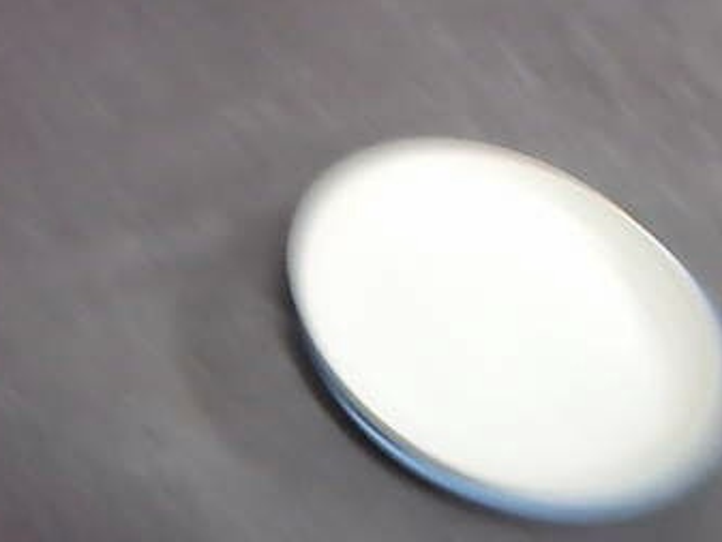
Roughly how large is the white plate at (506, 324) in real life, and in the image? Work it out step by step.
Physical size ≈ 23.3 cm
Opposite edges: (301, 203), (713, 465)
Size in pixels = √((713 − 301)² + (465 − 203)²) = 488 px
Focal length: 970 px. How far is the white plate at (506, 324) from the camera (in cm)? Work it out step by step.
Distance from the camera = focal length × physical size / size in pixels = 970 × 23.3 / 488 = 46.3 cm
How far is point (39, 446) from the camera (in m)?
0.39
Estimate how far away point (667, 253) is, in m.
0.51
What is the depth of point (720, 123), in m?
0.63
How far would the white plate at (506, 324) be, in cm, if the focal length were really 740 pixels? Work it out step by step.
Distance from the camera = focal length × physical size / size in pixels = 740 × 23.3 / 488 = 35.3 cm
